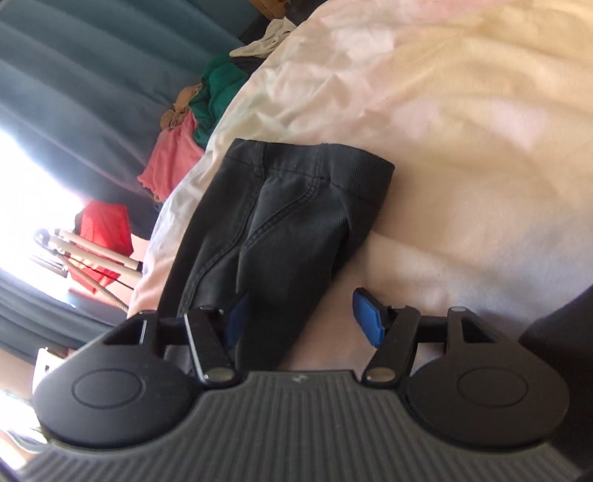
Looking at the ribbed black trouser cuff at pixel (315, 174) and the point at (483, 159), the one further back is the ribbed black trouser cuff at pixel (315, 174).
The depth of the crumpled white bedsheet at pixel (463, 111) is 14.9 cm.
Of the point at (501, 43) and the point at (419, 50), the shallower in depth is the point at (501, 43).
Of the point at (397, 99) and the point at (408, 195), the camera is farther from the point at (397, 99).
